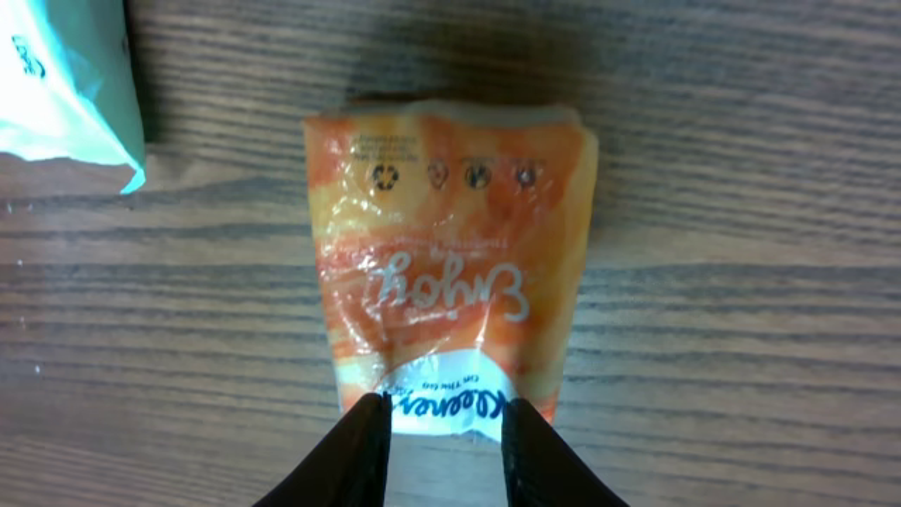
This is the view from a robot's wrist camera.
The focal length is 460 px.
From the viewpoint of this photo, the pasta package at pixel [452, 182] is 8.3 cm away.
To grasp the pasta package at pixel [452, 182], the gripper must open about 5.3 cm.
